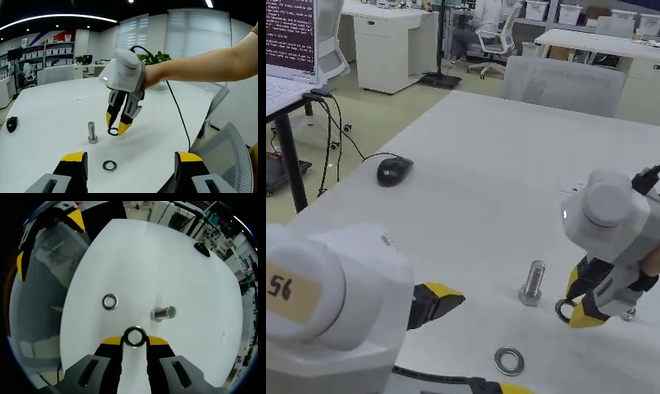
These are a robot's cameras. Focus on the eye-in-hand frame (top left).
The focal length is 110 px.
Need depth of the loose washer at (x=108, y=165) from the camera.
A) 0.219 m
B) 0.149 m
A
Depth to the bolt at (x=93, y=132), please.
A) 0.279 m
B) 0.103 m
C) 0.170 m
A
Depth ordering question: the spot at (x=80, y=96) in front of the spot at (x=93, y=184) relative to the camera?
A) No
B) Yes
A
